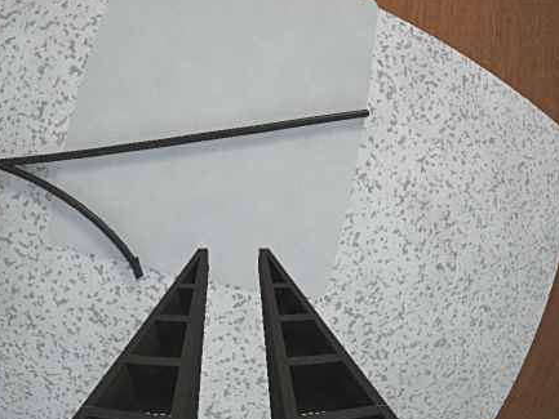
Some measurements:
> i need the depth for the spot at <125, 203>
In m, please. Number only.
0.260
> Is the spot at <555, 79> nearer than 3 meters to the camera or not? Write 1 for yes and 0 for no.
1
